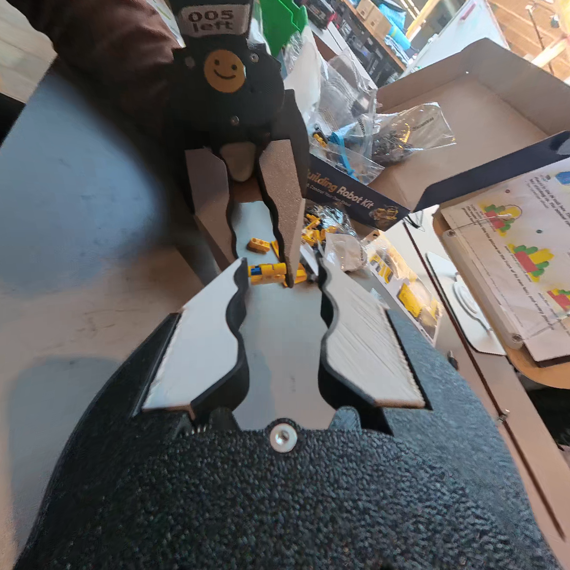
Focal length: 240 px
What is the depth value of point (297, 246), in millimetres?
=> The camera is 173 mm from point (297, 246).
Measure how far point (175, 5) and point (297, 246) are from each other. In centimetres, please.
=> It comes to 13.7 cm.
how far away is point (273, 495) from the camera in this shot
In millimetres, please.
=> It's 43 mm away.
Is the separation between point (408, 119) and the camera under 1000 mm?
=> Yes.
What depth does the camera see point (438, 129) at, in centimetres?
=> Close to 42.7 cm.
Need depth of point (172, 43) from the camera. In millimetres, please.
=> Around 213 mm.
